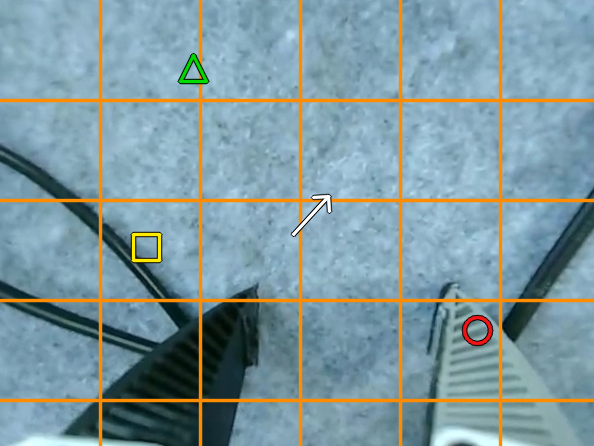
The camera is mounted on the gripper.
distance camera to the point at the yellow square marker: 12 centimeters.
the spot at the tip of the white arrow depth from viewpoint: 11 centimeters.
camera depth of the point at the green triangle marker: 10 centimeters.
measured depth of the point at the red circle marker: 10 centimeters.
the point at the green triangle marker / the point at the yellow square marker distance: 5 centimeters.
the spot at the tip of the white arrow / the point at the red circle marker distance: 4 centimeters.
